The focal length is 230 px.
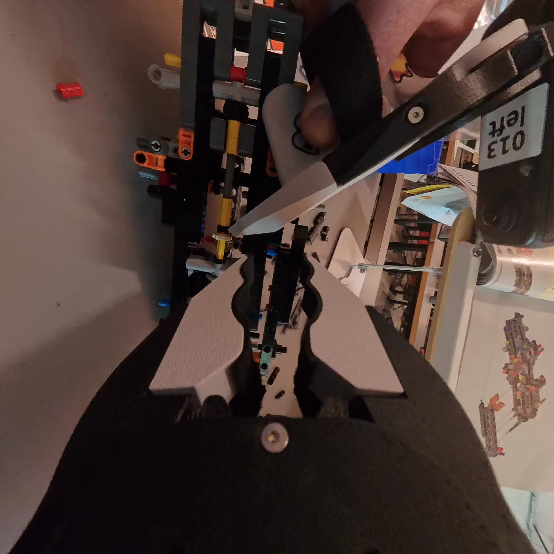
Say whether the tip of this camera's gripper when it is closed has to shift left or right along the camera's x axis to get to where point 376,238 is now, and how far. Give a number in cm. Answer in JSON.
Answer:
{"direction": "right", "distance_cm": 23.7}

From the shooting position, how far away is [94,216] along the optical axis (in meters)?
0.134

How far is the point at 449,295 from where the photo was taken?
28.9 cm

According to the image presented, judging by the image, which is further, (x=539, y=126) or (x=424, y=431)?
(x=539, y=126)

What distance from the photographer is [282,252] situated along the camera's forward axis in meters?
0.147

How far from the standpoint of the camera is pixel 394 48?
0.091m

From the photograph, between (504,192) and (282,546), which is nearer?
(282,546)

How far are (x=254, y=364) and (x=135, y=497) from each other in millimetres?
131

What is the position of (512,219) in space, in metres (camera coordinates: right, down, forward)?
(0.131, -0.032, 0.129)

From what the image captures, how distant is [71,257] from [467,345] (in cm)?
39.2

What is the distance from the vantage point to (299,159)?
0.119m

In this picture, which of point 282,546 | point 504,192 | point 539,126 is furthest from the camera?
point 504,192

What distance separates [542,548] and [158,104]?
894.8 cm

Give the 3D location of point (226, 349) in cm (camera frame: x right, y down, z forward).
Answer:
(-1.6, 2.3, 7.3)

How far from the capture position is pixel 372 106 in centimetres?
9.7

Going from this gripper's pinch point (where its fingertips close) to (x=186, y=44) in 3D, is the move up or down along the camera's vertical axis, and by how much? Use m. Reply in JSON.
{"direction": "up", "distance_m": 0.097}

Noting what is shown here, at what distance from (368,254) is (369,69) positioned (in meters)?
0.461

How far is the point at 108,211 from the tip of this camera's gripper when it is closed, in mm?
105

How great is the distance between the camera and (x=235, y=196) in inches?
5.59

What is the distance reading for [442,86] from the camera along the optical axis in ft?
0.284

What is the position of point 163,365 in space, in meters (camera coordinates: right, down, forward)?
(-0.033, 0.026, 0.068)

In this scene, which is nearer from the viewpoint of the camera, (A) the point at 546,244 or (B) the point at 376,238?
(A) the point at 546,244

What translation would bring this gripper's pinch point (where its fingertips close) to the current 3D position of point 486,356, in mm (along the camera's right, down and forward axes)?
(259, 113, 135)

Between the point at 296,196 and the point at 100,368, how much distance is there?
0.160m

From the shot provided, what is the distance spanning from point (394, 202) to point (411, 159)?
0.211 metres

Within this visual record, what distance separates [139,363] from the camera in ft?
0.226

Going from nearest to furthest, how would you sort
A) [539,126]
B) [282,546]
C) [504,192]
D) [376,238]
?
[282,546]
[539,126]
[504,192]
[376,238]
